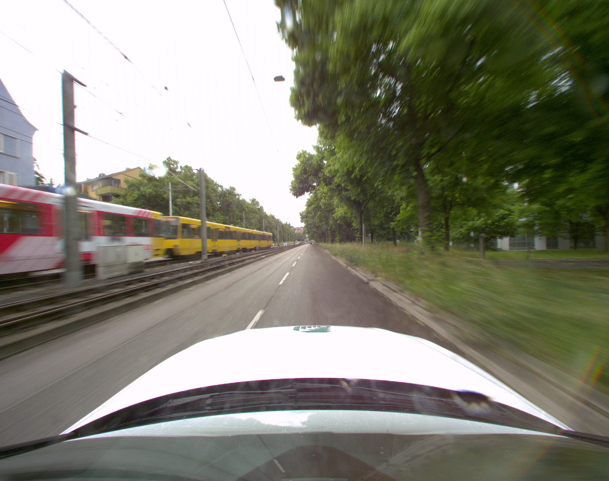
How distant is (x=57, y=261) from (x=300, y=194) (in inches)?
505

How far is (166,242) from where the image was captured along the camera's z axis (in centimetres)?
1585

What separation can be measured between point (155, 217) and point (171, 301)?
11266 mm

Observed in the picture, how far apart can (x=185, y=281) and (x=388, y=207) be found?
21565 mm

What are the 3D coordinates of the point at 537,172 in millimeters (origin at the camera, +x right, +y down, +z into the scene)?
(9799, -2832, 9753)

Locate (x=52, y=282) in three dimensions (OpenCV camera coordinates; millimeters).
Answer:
(-9754, 1627, 8663)

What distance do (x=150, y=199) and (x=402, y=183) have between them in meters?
44.0

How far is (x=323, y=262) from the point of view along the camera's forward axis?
1584 centimetres

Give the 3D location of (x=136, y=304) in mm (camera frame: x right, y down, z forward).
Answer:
(-4112, 1551, 5448)

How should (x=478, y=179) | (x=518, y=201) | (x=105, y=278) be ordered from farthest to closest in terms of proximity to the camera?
(x=478, y=179) → (x=518, y=201) → (x=105, y=278)

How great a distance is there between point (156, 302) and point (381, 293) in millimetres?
6005

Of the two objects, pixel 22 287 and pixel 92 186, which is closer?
pixel 22 287

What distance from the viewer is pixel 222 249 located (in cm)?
2488

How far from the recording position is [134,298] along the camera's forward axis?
18.1 ft

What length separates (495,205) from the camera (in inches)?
606

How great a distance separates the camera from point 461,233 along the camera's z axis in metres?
26.6

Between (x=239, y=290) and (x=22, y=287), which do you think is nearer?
(x=239, y=290)

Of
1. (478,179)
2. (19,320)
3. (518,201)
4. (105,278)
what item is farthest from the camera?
(478,179)

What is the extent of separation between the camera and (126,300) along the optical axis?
5.33m

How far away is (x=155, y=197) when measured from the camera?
3938 cm

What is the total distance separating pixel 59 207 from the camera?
30.3ft

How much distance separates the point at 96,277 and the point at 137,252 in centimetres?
187

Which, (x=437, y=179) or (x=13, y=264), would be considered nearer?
(x=13, y=264)
